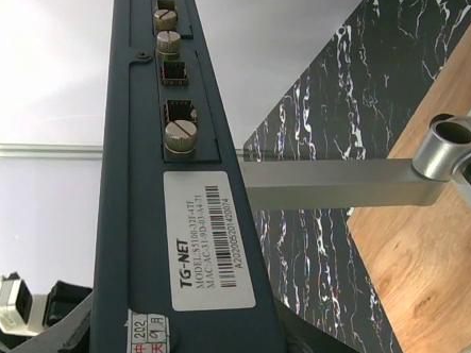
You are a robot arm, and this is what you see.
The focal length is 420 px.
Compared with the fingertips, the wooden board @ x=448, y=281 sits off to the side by 24.9cm to the right.
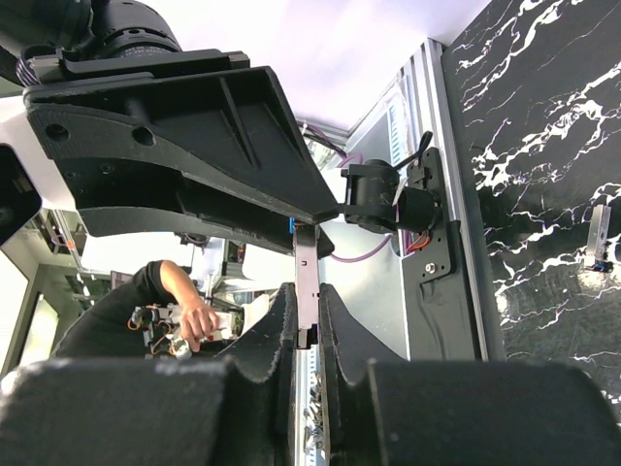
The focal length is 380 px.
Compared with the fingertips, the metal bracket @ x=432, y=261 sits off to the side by 16.9cm to the right.
